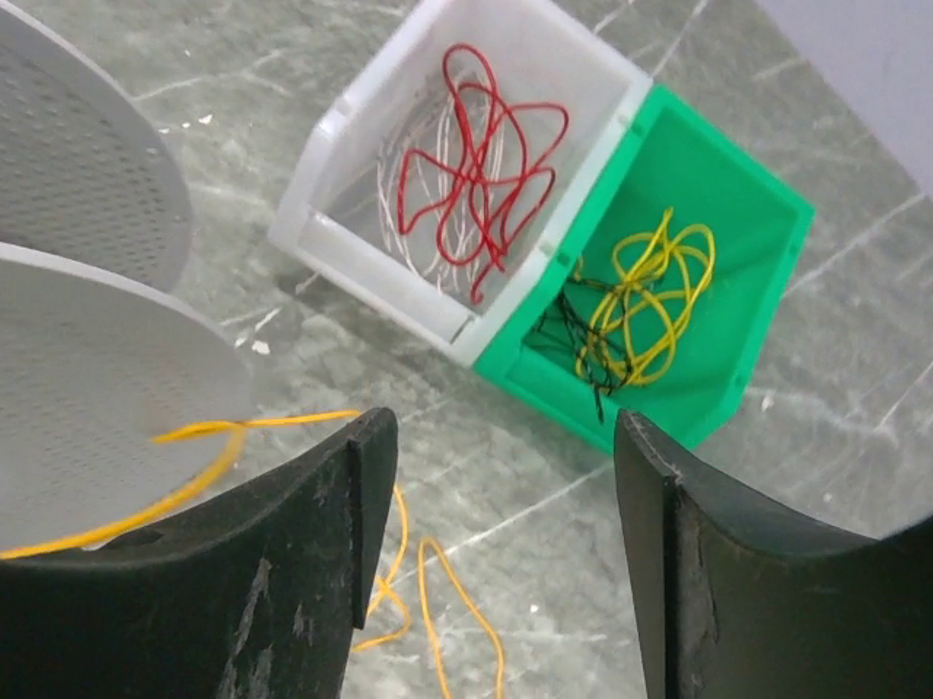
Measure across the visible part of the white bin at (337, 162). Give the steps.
Physical size ~ 11.9 cm
Edge pixels: (352, 85), (569, 223)
Size in the image = sqrt((569 - 352)**2 + (223 - 85)**2) = 257 px
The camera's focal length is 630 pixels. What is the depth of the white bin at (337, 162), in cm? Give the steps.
Distance = focal length * physical size / size in the image = 630 * 11.9 / 257 = 29.2 cm
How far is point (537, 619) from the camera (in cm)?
34.6
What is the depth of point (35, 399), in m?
0.132
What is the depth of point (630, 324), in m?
0.394
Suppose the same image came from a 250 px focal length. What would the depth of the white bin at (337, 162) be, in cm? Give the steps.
Distance = focal length * physical size / size in the image = 250 * 11.9 / 257 = 11.6 cm
